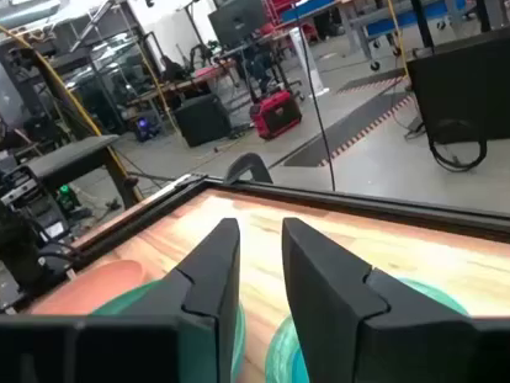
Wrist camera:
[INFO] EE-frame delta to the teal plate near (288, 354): 1.6 inches to the right, then 8.2 inches down, then 6.3 inches forward
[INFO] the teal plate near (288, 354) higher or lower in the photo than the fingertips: lower
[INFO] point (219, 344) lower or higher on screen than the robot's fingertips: lower
